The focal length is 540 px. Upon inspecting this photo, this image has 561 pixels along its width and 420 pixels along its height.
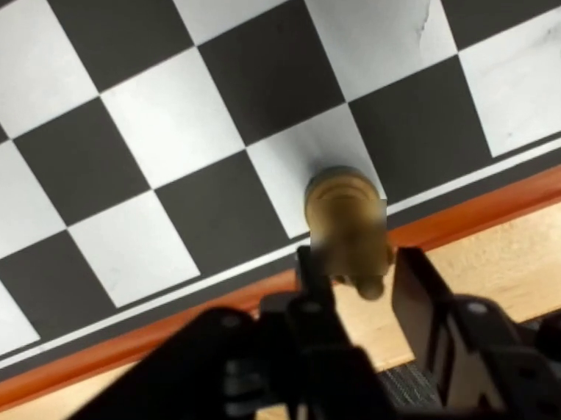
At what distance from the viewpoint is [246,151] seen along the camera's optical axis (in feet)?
0.653

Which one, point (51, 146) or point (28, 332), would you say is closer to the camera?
point (51, 146)

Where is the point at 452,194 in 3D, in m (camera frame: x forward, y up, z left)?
(0.203, 0.006, -0.064)

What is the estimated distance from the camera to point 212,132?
0.197 metres

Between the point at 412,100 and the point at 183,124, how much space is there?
0.082 metres

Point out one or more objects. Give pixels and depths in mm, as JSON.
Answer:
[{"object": "chess board", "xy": [177, 119], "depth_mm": 196}]

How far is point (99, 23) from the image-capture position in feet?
0.608

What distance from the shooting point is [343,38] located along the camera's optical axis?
7.28 inches

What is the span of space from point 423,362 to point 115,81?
0.139 metres

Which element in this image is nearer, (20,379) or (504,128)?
(504,128)

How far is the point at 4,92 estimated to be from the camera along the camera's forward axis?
195 mm

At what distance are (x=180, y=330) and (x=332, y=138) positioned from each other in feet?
0.345

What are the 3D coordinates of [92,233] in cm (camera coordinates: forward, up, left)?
(21.2, -1.0, 7.5)

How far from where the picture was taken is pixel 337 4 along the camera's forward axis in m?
0.181

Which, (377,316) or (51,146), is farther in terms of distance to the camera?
(377,316)

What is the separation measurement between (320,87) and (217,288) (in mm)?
90

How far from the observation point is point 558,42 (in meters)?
0.184

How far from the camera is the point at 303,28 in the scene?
0.184 m
